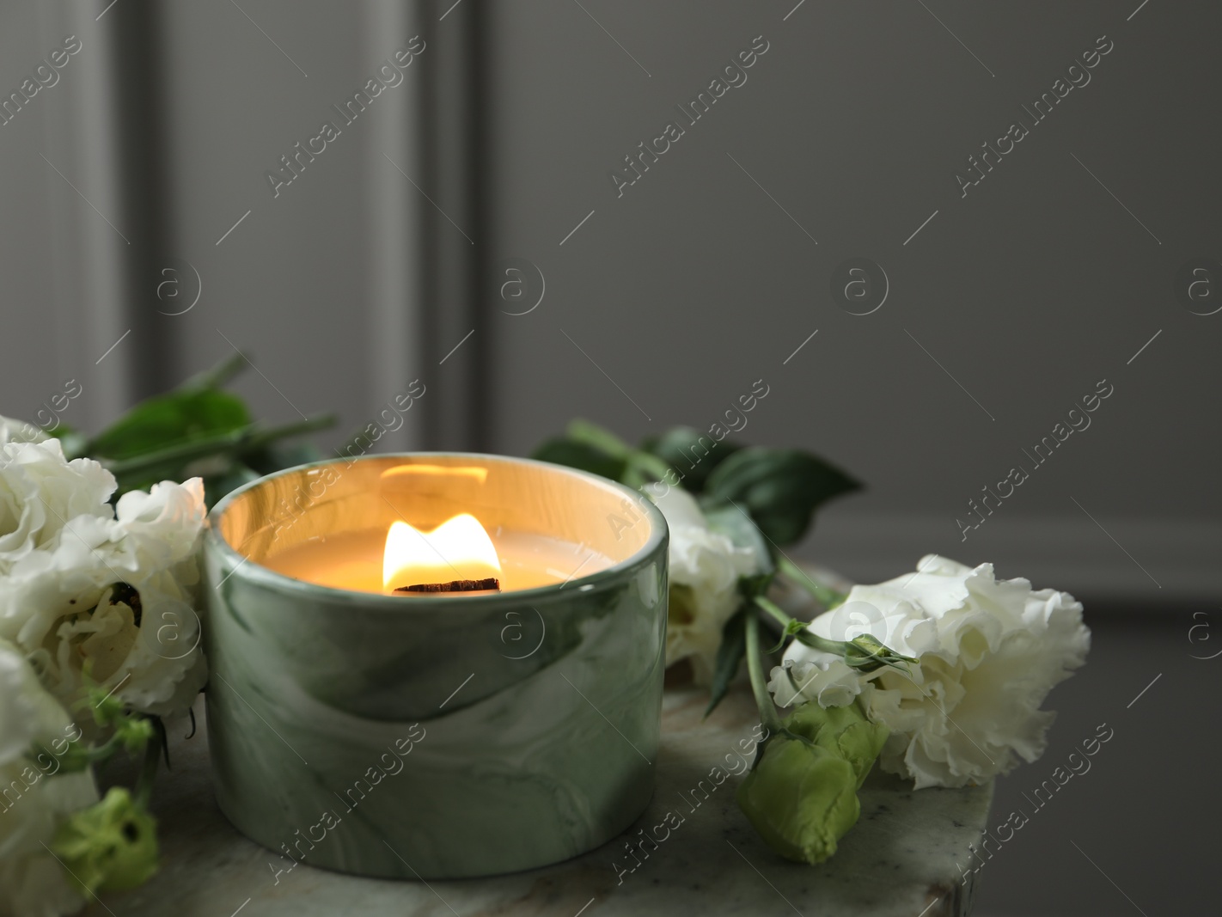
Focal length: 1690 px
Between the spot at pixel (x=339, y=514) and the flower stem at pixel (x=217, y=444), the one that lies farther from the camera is the flower stem at pixel (x=217, y=444).
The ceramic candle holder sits 343 mm from the camera.
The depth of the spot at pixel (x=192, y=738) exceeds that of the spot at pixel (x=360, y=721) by 64 mm.
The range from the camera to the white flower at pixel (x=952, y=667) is 398 mm.
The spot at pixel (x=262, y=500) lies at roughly 398 mm from the camera.
